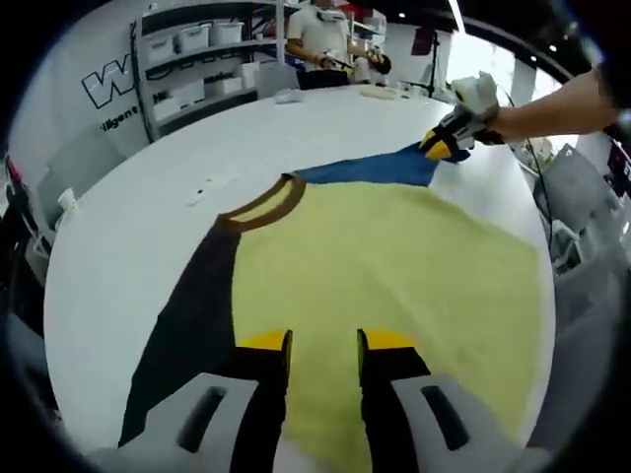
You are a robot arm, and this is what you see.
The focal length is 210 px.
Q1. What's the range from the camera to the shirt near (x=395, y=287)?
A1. Looks like 0.186 meters.

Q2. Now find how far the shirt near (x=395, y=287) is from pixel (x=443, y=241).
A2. 0.098 meters or so.

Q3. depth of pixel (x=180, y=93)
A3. That's 1.314 meters.

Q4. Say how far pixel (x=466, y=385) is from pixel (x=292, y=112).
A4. Somewhere around 0.776 meters.

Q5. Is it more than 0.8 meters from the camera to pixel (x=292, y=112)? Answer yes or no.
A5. No

